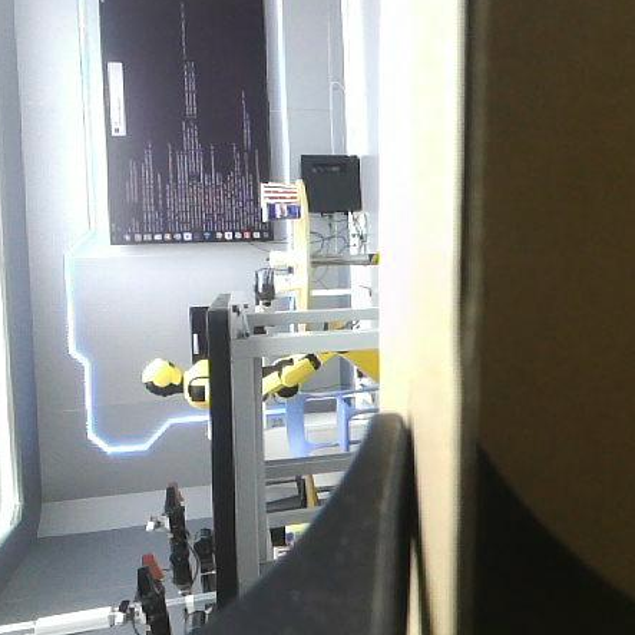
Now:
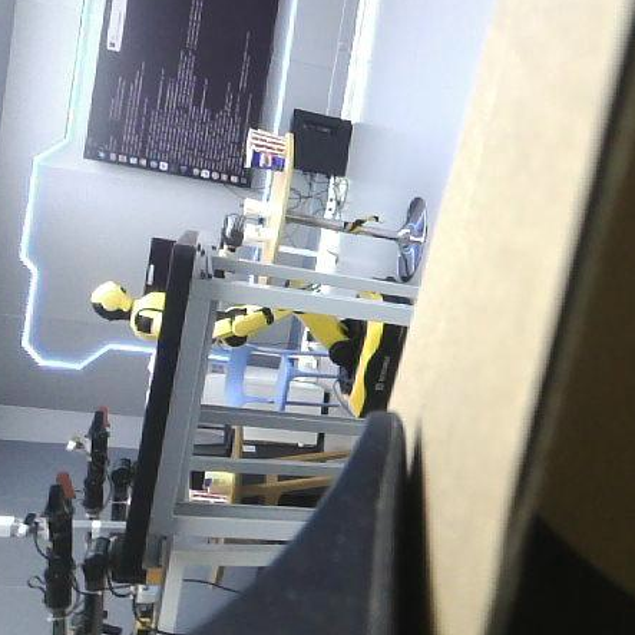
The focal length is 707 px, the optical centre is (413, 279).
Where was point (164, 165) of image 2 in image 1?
[187, 235]
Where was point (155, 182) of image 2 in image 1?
[182, 254]
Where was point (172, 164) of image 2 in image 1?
[195, 232]
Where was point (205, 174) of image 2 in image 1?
[228, 236]
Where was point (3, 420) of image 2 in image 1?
[83, 513]
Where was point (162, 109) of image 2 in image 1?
[176, 182]
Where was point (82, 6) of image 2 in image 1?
[82, 102]
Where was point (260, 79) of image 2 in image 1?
[262, 134]
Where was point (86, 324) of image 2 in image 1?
[143, 404]
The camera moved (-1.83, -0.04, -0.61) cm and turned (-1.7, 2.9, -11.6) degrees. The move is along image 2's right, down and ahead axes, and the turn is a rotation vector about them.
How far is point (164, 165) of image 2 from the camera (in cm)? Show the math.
Match in image 1: (187, 235)
Lens distortion: small
Without the rotation = (187, 235) rotated by (1.7, -2.9, 11.6) degrees = (162, 164)
Shift in x = 162 - 164 = -2 px, too small to triangulate
Depth: about 571.0 cm
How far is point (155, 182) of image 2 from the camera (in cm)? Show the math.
Match in image 1: (182, 254)
Lens distortion: small
Without the rotation = (182, 254) rotated by (1.7, -2.9, 11.6) degrees = (153, 182)
Shift in x = 153 - 155 = -2 px, too small to triangulate
Depth: about 570.4 cm
